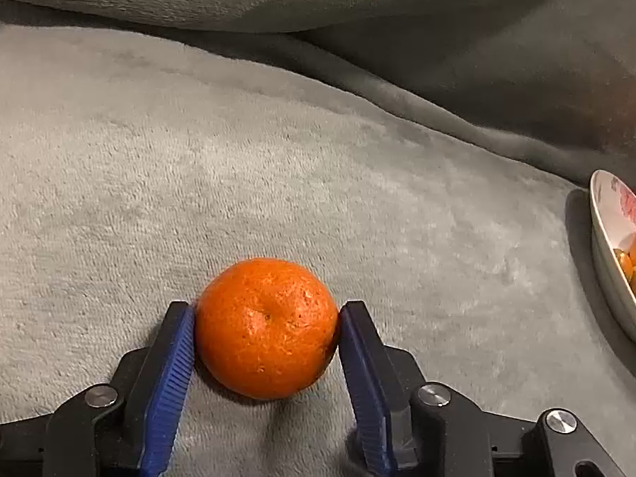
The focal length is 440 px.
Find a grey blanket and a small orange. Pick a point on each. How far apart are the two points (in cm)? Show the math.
Grey blanket: at (2, 192), depth: about 12.4 cm
Small orange: at (266, 313), depth: about 10.7 cm
Difference across the image: about 9.2 cm
Depth difference = 12.4 - 10.7 = 1.7 cm
Straight-line distance = sqrt(difference across the image^2 + depth difference^2) = sqrt(9.2^2 + 1.7^2) = 9.4 cm
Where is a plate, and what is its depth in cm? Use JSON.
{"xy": [616, 211], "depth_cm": 27.5}
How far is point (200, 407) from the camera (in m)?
0.11
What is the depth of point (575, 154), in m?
0.30
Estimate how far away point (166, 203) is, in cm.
14.6
